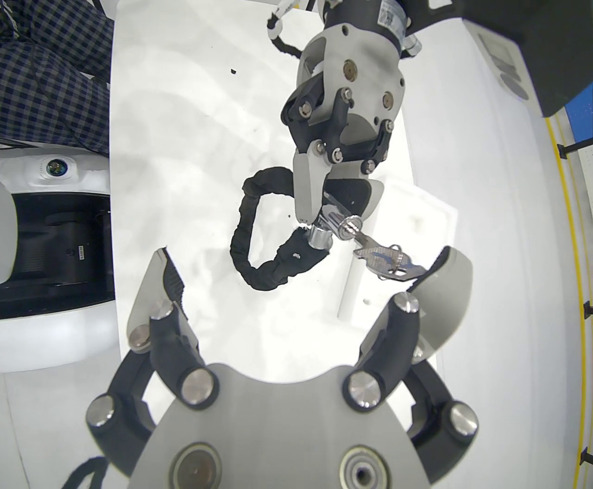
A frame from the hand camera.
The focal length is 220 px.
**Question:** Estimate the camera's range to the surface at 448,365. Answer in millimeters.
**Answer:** 1220 mm

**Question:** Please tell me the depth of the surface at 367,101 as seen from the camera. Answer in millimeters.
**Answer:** 143 mm

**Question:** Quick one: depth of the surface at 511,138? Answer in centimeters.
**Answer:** 165.0 cm

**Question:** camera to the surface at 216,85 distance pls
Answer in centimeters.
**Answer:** 40.2 cm

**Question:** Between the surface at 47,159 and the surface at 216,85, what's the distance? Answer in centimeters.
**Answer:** 48.7 cm

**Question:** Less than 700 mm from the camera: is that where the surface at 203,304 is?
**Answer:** yes

